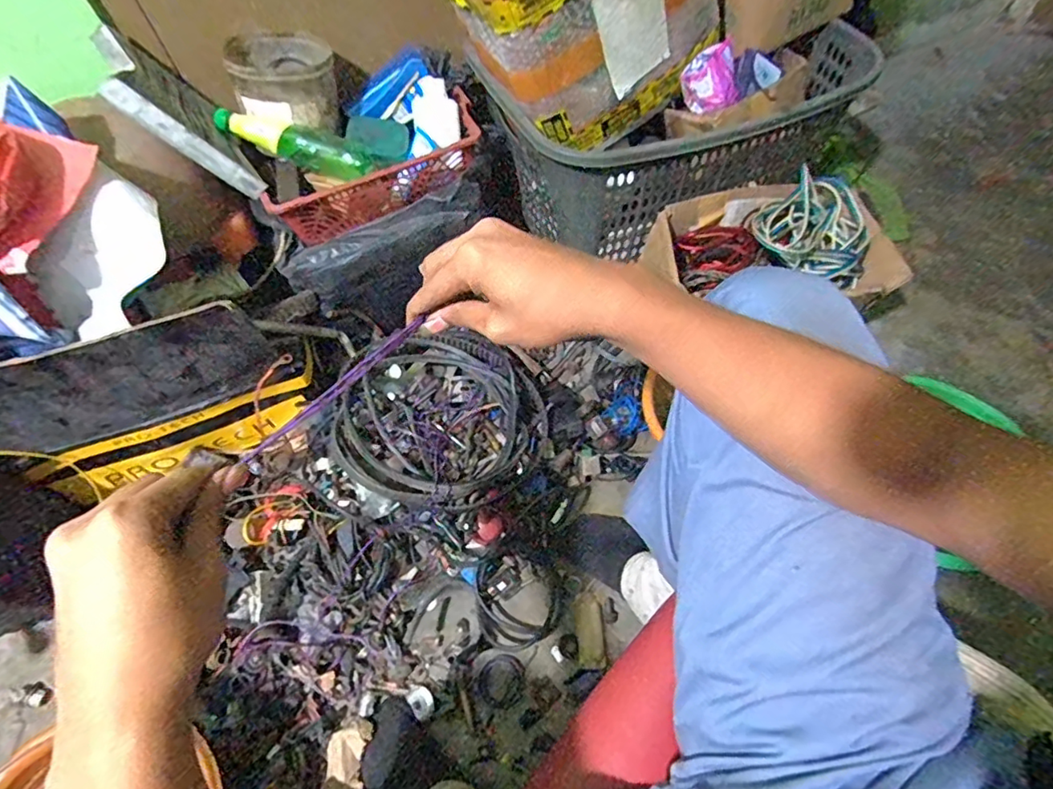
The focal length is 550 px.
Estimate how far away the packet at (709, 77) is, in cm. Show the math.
Endpoints: (710, 46), (710, 113)
Physical size ≈ 9.9 cm
Apparent size = 113 - 46 = 67 px
Depth = focal length * physical size / apparent size = 550 * 9.9 / 67 = 81.3 cm
